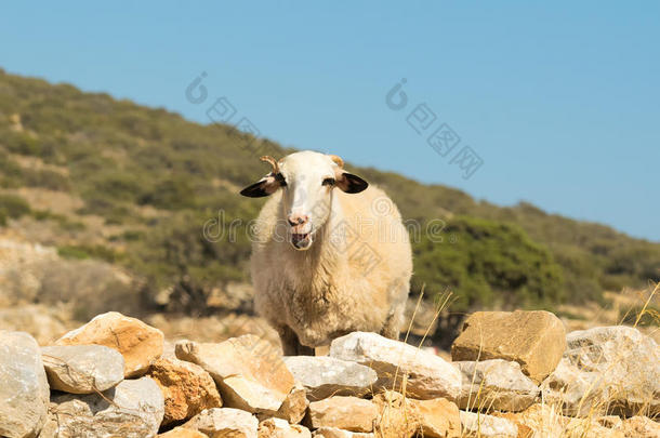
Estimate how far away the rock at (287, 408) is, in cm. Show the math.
Endpoints: (261, 420), (303, 387)
Physical size ≈ 35.3 cm
Apparent size = sqrt((303 - 261)^2 + (420 - 387)^2) = 53 px
Focal length ≈ 1290 px
Depth = focal length * physical size / apparent size = 1290 * 35.3 / 53 = 859.2 cm
